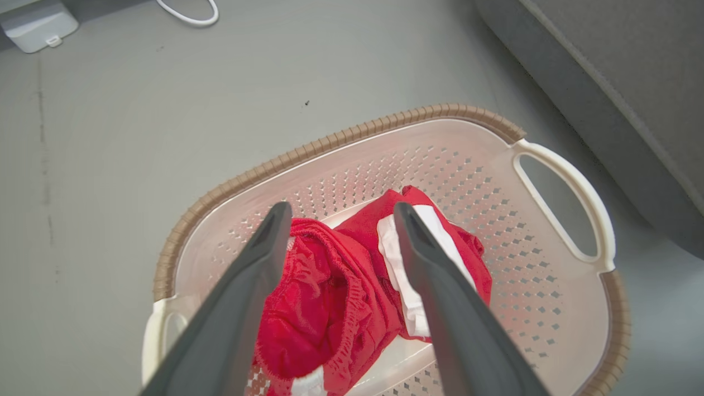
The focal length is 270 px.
Could you estimate how far the red fabric at column 330, row 288 is from the camera? A rough figure will do. Use a full sentence.

The z-distance from the camera to the red fabric at column 330, row 288 is 22 centimeters.

Hey, which is nearer the camera, the point at column 86, row 173 or the basket at column 330, row 140? Use a full sentence.

Weighing the point at column 86, row 173 against the basket at column 330, row 140 for camera distance, the nearer is the basket at column 330, row 140.

The point at column 393, row 170 — depth? A rough figure will do. Use a full sentence.

The camera sees the point at column 393, row 170 at a depth of 28 centimeters.

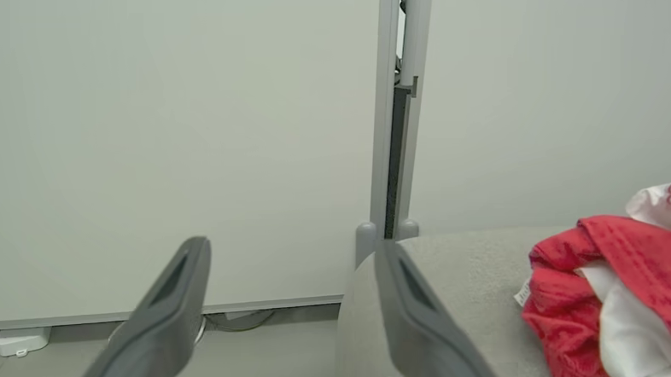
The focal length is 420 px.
Could you estimate how far the point at column 404, row 56 is from the camera? A rough figure will do. Use a full sentence.

The z-distance from the camera to the point at column 404, row 56 is 69 centimeters.

The point at column 481, row 205 — depth? A rough figure will do. Use a full sentence.

The camera sees the point at column 481, row 205 at a depth of 82 centimeters.

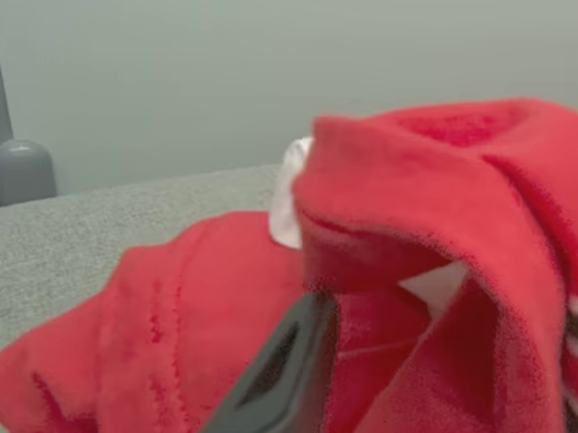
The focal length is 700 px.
Could you estimate how far the point at column 323, row 98 is from the camera? A rough figure will do. Use a full sentence.

The z-distance from the camera to the point at column 323, row 98 is 68 centimeters.

The clothing at column 456, row 200 — depth? A rough figure will do. Use a full sentence.

The camera sees the clothing at column 456, row 200 at a depth of 8 centimeters.

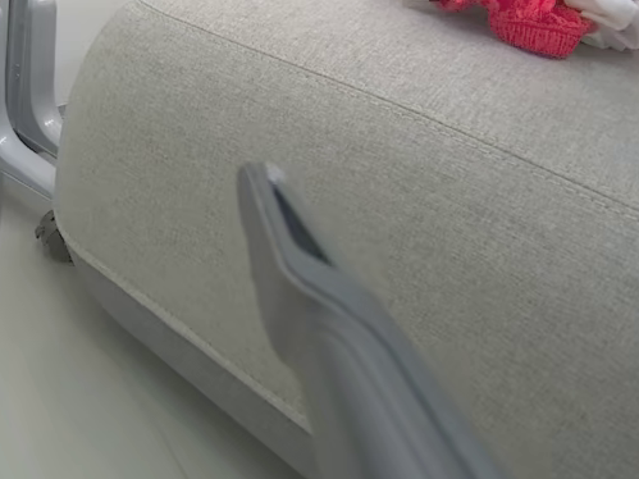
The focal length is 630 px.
Could you estimate how far the light grey seat at column 474, row 205 is from the camera? A rough figure will do. Use a full sentence.

The z-distance from the camera to the light grey seat at column 474, row 205 is 34 centimeters.

The point at column 263, row 49 — depth? A rough figure will do. Use a full sentence.

The camera sees the point at column 263, row 49 at a depth of 39 centimeters.

